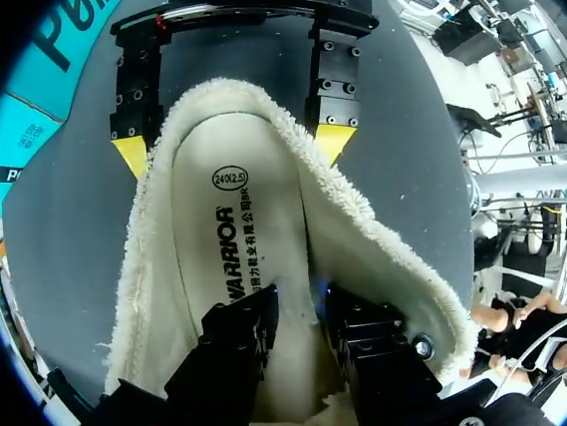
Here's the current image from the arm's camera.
In this image, is the point at (295, 199) over 5 inches away from the camera?
[A] No
[B] Yes
-> A
Estimate the distance from the camera to the point at (196, 261).
[A] 8.3 inches
[B] 39.0 inches
[C] 3.8 inches
[D] 18.0 inches
-> C
The point at (173, 269) is how far from the camera?
[A] 3.5 inches
[B] 2.1 inches
[C] 6.0 inches
-> A
How far is the cream insole at (226, 228) from where the picture was taken?
[A] 1.8 inches
[B] 3.8 inches
-> B
How far into the scene is the point at (286, 308), counting from the camera?
[A] 4.1 inches
[B] 2.9 inches
[C] 2.0 inches
-> A
Estimate the distance from the camera to the point at (203, 68).
[A] 9.8 inches
[B] 6.8 inches
[C] 14.2 inches
[D] 4.7 inches
-> D
